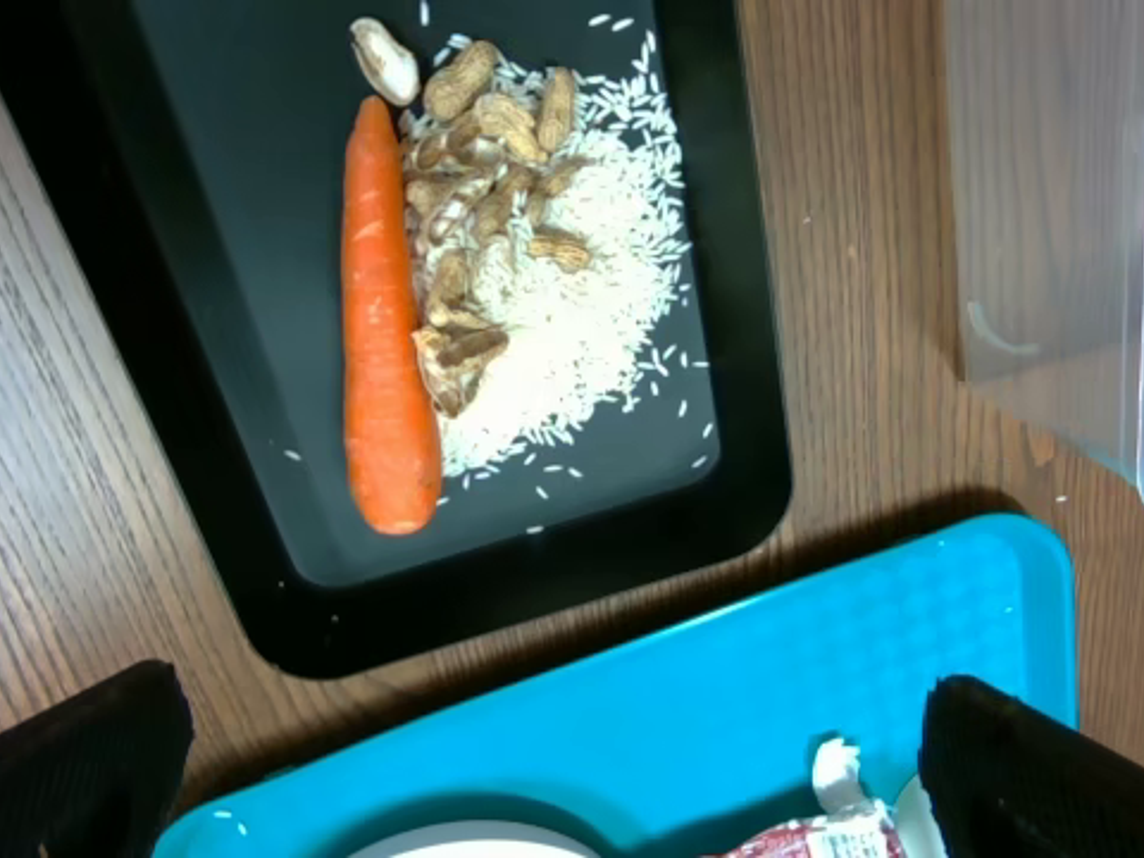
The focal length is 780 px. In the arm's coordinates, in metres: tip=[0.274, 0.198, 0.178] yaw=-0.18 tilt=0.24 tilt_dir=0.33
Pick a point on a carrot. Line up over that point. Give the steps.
Carrot: pixel (389, 408)
Spot straight below the gripper: (450, 375)
Error right in the picture ≈ -0.019 m
Error up in the picture ≈ -0.009 m
Picture right, in the arm's axes = (cos(yaw), sin(yaw)) = (cos(-0.18), sin(-0.18)) = (0.984, -0.179)
Picture up, in the arm's axes = (-sin(yaw), cos(yaw)) = (0.179, 0.984)
Move = error right × picture right + error up × picture up = -0.019 × (0.984, -0.179) + (-0.009) × (0.179, 0.984) = (-0.020, -0.005) m
Goal = tip + move = (0.274, 0.198) + (-0.020, -0.005) = (0.254, 0.193) m
Distance to move = √((-0.020)² + (-0.005)²) = 0.021 m
Lined up before moving (within 0.02 m)? 0.021 ≥ 0.02, so no
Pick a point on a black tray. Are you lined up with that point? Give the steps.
Black tray: pixel (182, 98)
Spot straight below the gripper: (450, 375)
Error right in the picture ≈ -0.073 m
Error up in the picture ≈ 0.080 m
Picture right, in the arm's axes = (cos(yaw), sin(yaw)) = (cos(-0.18), sin(-0.18)) = (0.984, -0.179)
Picture up, in the arm's axes = (-sin(yaw), cos(yaw)) = (0.179, 0.984)
Move = error right × picture right + error up × picture up = -0.073 × (0.984, -0.179) + 0.080 × (0.179, 0.984) = (-0.058, 0.092) m
Goal = tip + move = (0.274, 0.198) + (-0.058, 0.092) = (0.216, 0.290) m
Distance to move = √((-0.058)² + 0.092²) = 0.109 m
Lined up (within 0.02 m)? 0.109 ≥ 0.02, so no
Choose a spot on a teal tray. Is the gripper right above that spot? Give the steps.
Teal tray: pixel (637, 751)
Spot straight below the gripper: (450, 375)
Error right in the picture ≈ 0.078 m
Error up in the picture ≈ -0.186 m
Picture right, in the arm's axes = (cos(yaw), sin(yaw)) = (cos(-0.18), sin(-0.18)) = (0.984, -0.179)
Picture up, in the arm's axes = (-sin(yaw), cos(yaw)) = (0.179, 0.984)
Move = error right × picture right + error up × picture up = 0.078 × (0.984, -0.179) + (-0.186) × (0.179, 0.984) = (0.043, -0.197) m
Goal = tip + move = (0.274, 0.198) + (0.043, -0.197) = (0.317, 0.001) m
Distance to move = √(0.043² + (-0.197)²) = 0.202 m
Lined up (within 0.02 m)? 0.202 ≥ 0.02, so no
